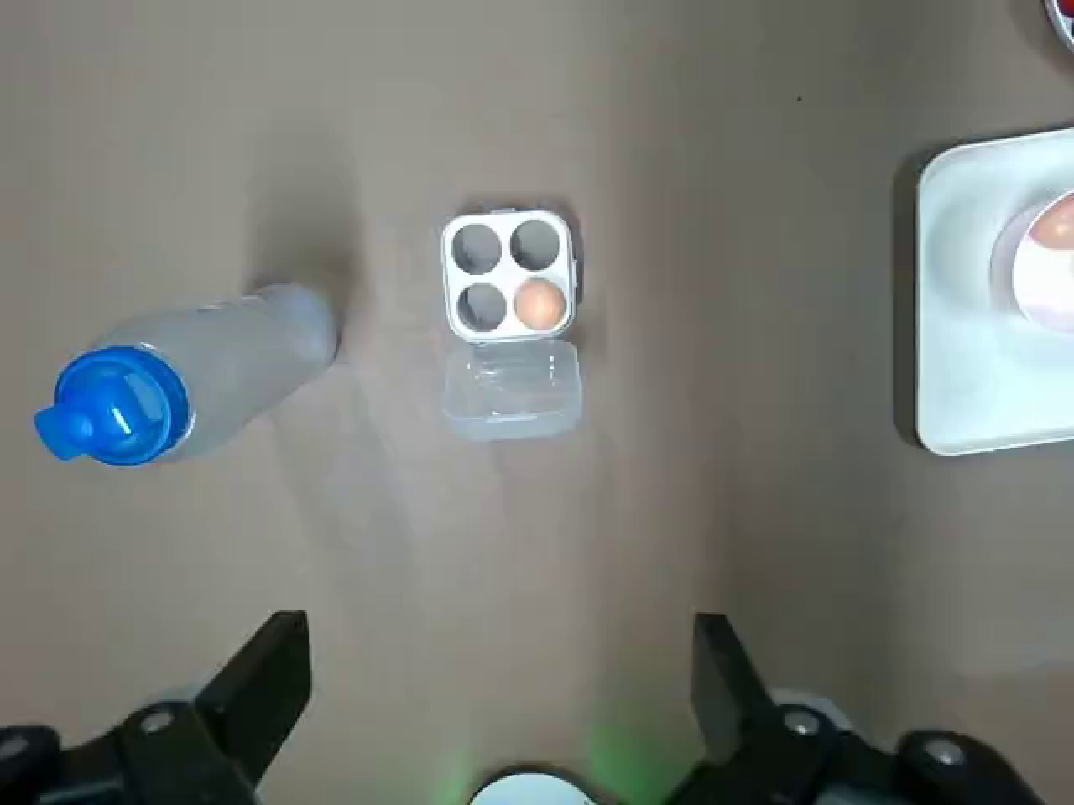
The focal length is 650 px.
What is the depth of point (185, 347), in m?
0.366
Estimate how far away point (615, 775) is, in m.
0.692
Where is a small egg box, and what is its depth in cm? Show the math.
Pixel: (500, 250)
Opposite edges: (443, 280), (575, 270)
Apparent span = √((575 - 443)² + (280 - 270)²) = 132 px
Actual span ≈ 10.6 cm
Distance from the camera = focal length · actual span / apparent span = 650 · 10.6 / 132 = 52.2 cm
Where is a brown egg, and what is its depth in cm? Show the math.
Pixel: (539, 301)
Opposite edges: (514, 304), (564, 304)
Apparent span = 564 - 514 = 50 px
Actual span ≈ 3.9 cm
Distance from the camera = focal length · actual span / apparent span = 650 · 3.9 / 50 = 50.7 cm
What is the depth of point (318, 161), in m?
0.527
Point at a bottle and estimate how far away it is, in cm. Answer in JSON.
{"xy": [170, 384], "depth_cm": 34.3}
